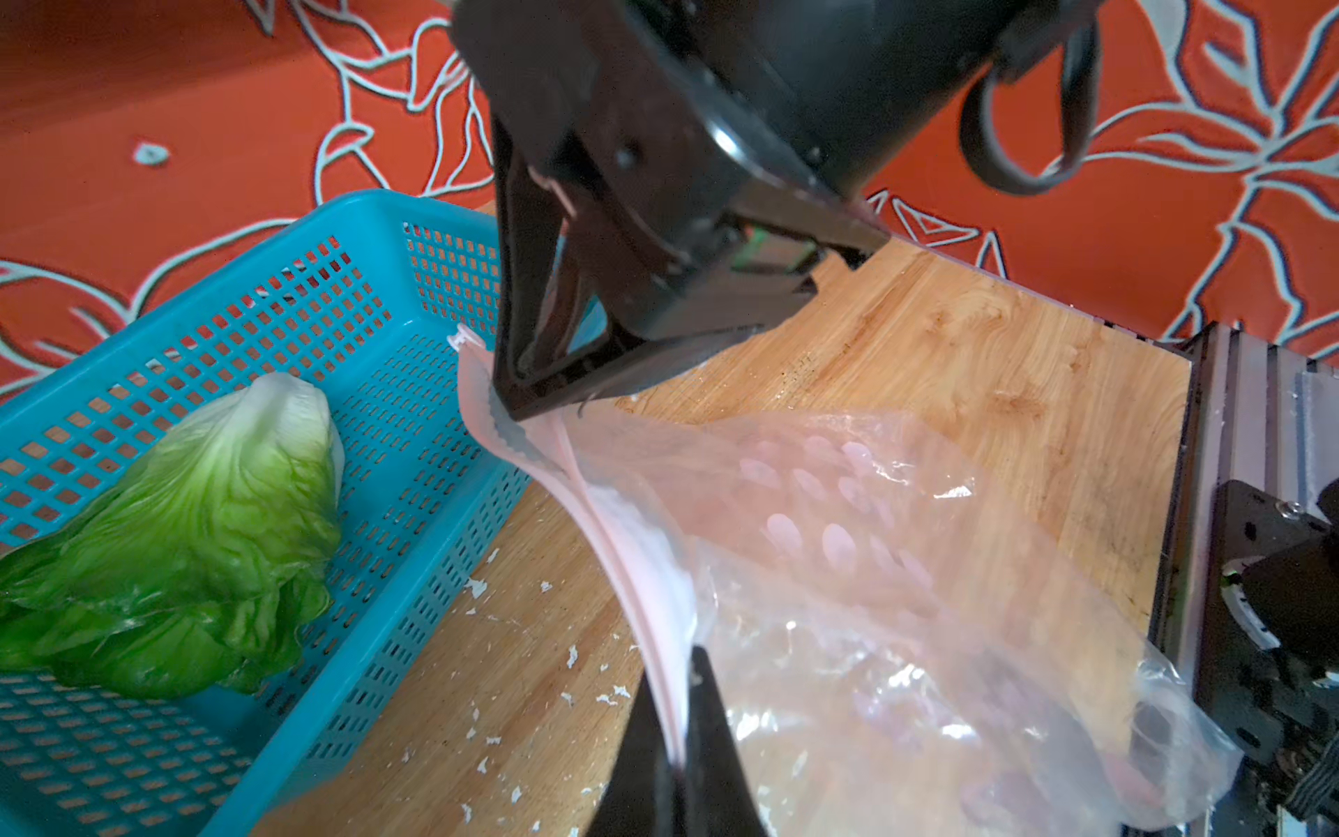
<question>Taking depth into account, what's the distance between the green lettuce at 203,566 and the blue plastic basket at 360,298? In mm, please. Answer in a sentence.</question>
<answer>Going straight from the green lettuce at 203,566 to the blue plastic basket at 360,298 covers 241 mm.</answer>
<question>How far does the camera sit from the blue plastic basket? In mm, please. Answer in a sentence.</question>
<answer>The blue plastic basket has a depth from the camera of 395 mm.</answer>
